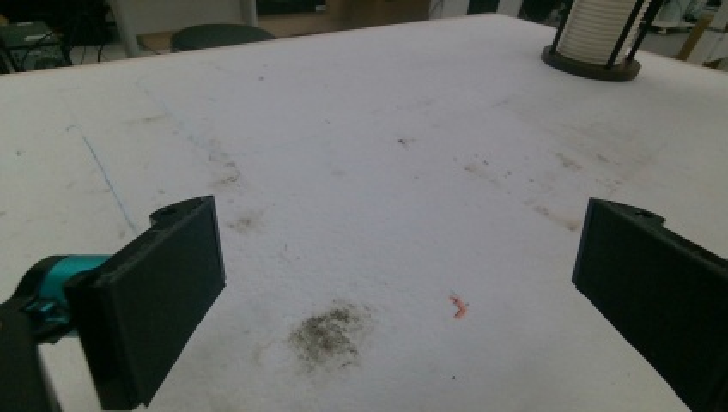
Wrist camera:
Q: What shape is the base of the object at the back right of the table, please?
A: Its base is round, like a flat disc.
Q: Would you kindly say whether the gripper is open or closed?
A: The gripper is open, with a wide gap between its two jaws.
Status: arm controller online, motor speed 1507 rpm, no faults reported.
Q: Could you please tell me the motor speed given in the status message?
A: The reported motor speed is 1507 rpm.
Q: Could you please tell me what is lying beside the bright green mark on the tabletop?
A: There is no bright green mark on the tabletop; the small bright mark there is orange-red.
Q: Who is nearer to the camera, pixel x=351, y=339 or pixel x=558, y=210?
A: pixel x=351, y=339
